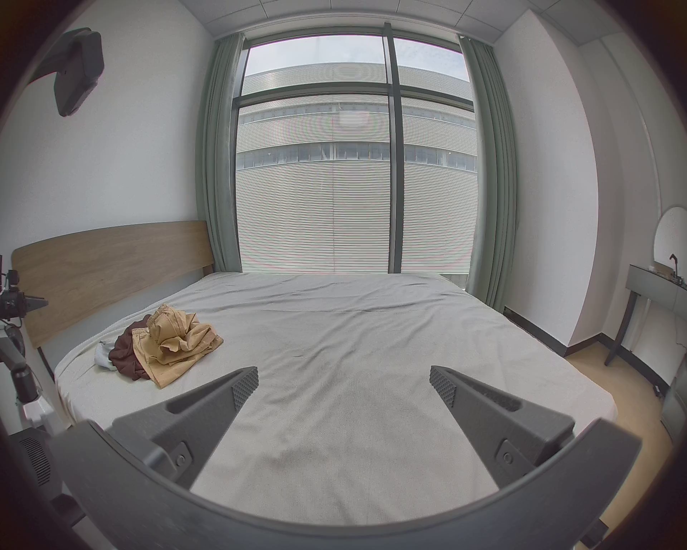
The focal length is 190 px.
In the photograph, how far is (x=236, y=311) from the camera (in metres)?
0.805

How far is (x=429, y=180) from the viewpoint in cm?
134.5

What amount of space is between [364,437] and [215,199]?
69.33 inches

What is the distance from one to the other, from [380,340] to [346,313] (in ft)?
0.780

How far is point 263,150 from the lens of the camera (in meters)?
1.376

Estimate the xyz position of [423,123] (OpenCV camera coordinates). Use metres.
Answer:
(0.686, -1.292, 1.232)

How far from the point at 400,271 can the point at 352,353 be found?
1089 millimetres

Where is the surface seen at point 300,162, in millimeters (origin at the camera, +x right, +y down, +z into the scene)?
(-362, -954, 1411)

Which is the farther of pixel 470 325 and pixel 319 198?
pixel 319 198

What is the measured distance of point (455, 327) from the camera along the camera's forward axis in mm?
655

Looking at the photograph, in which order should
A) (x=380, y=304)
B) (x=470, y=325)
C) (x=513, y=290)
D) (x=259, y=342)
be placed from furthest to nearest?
(x=513, y=290), (x=380, y=304), (x=470, y=325), (x=259, y=342)

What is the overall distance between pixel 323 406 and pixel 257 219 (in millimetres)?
1574

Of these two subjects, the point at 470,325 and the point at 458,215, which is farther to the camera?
the point at 458,215

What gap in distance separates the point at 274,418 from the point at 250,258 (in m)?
1.522

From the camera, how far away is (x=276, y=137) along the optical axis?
1.348 meters

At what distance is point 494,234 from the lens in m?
1.273

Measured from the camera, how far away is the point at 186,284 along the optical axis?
115.0 centimetres

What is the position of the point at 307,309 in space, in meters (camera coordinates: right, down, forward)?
(-0.165, 0.160, 0.849)

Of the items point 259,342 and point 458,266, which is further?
point 458,266

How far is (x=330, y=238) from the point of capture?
1572 millimetres

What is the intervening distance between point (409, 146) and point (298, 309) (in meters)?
1.496

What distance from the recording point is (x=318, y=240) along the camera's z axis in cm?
157.4

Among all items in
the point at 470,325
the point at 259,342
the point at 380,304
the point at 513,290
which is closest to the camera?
the point at 259,342
